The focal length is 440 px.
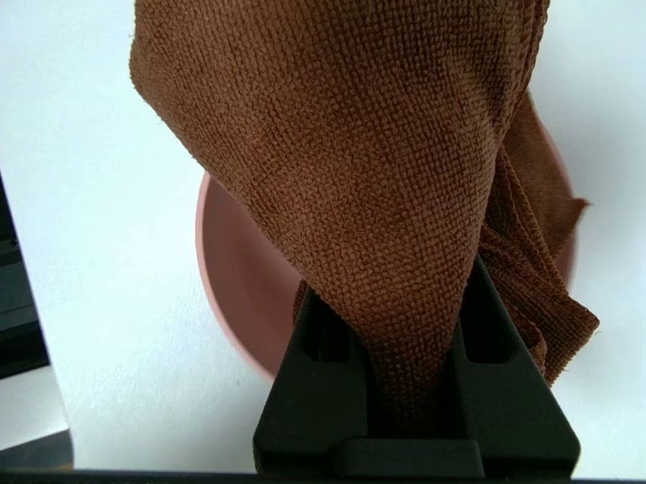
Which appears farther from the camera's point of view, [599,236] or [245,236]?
[599,236]

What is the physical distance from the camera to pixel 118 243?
0.823ft

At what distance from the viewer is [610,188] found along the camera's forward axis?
248 millimetres

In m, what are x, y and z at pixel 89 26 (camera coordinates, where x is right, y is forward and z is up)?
(-0.133, 0.259, 0.124)

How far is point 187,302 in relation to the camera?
0.247m

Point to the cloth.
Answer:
[362,148]

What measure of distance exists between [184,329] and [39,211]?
105mm

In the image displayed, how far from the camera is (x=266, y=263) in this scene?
0.225 metres

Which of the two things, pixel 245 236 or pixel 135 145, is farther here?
pixel 135 145

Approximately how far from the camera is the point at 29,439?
0.360 meters

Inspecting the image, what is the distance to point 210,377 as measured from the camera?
0.245 metres

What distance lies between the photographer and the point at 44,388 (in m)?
0.363

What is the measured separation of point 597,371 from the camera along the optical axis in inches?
9.53

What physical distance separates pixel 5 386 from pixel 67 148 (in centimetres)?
23.0

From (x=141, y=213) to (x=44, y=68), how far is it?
0.100 metres

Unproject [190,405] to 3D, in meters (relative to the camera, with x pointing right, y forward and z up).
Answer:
(-0.072, 0.244, -0.090)

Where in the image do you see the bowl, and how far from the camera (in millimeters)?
(234, 269), 212 millimeters

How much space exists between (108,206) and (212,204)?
0.271ft
